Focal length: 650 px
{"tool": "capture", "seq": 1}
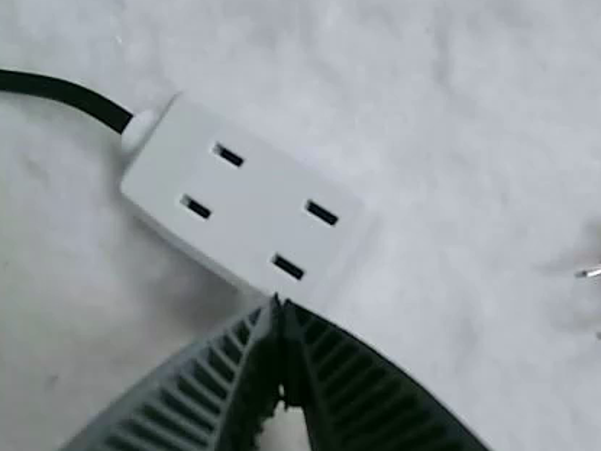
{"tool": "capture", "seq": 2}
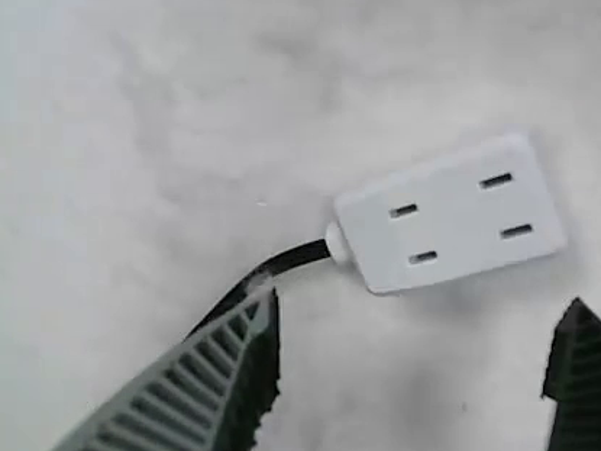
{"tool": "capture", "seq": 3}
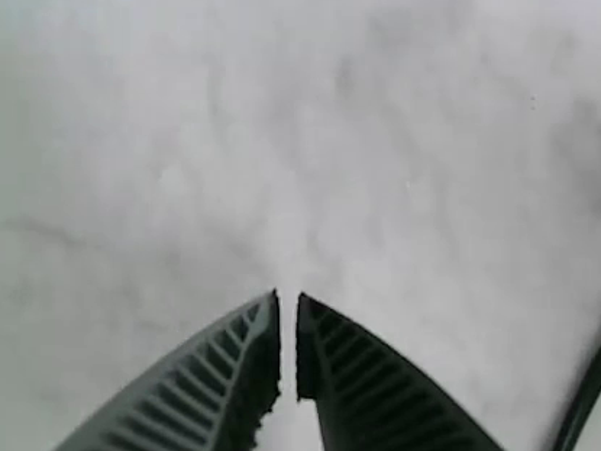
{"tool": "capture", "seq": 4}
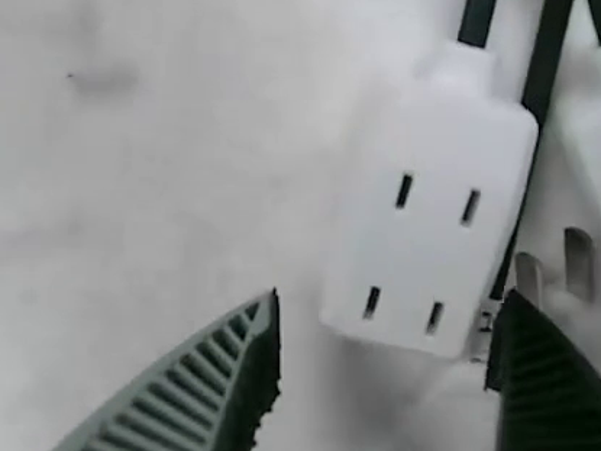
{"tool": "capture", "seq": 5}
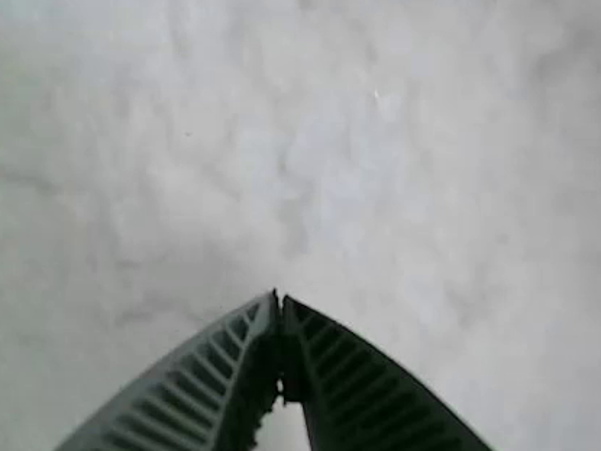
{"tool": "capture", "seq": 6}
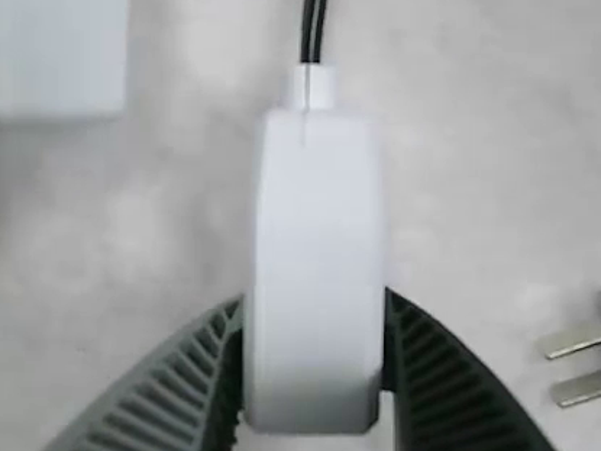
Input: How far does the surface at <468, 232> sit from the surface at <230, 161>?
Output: 2 in
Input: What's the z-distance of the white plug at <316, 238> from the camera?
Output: 4 in
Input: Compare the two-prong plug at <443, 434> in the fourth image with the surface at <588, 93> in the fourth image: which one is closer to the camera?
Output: The surface at <588, 93> in the fourth image
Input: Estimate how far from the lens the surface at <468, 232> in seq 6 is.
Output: 5 in
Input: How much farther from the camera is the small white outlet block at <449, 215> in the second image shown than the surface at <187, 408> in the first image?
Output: 2 in
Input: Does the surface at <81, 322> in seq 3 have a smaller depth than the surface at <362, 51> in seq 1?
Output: No
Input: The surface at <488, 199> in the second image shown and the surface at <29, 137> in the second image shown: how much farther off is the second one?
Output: 3 in
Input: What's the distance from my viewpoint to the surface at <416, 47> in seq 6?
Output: 5 in
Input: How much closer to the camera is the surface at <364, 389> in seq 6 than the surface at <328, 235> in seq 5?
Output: 2 in
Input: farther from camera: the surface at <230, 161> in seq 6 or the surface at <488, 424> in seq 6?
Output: The surface at <230, 161> in seq 6
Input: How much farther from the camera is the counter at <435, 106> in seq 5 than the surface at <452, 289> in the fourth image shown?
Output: 1 in
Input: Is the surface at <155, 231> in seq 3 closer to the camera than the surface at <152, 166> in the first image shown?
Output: No
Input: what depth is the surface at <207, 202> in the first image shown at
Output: 5 in
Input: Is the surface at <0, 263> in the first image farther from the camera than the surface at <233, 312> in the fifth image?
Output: Yes
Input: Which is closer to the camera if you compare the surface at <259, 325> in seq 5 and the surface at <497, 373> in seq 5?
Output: The surface at <259, 325> in seq 5
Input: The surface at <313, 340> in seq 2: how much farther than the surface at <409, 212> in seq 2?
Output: 2 in
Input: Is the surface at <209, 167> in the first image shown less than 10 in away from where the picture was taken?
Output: Yes
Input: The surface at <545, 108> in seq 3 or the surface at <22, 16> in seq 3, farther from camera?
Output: The surface at <22, 16> in seq 3
